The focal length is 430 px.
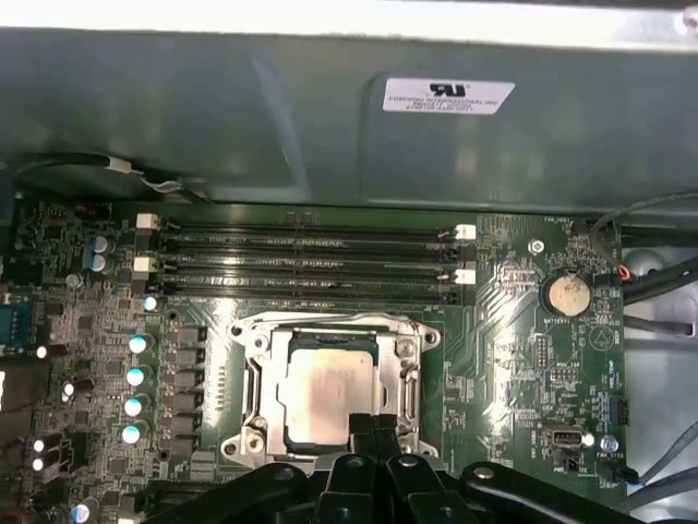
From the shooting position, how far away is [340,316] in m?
0.21

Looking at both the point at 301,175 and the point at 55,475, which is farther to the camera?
the point at 55,475

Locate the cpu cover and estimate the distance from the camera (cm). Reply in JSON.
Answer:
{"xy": [253, 382], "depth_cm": 20.3}

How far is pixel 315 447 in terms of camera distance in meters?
0.20

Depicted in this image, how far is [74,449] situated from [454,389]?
0.18 metres

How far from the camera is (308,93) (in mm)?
108

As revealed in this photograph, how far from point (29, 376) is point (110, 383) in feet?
0.11

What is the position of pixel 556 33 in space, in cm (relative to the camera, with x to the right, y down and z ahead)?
(3.3, -3.7, 6.8)

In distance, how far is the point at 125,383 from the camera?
20.7 centimetres

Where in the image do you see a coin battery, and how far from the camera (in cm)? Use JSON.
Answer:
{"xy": [568, 292], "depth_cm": 20.7}

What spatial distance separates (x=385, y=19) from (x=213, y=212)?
6.49 inches

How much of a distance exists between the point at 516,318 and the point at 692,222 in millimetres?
107

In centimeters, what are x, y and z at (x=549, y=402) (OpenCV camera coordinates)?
(9.8, 6.6, 20.8)

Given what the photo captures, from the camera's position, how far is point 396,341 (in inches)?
8.05

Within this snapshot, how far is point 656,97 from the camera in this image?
0.332 feet

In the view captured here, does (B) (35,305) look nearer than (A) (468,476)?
No

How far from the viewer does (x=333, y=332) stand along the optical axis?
20.5 centimetres

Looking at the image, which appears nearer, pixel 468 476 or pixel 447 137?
pixel 468 476

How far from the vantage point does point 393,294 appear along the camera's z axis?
210mm
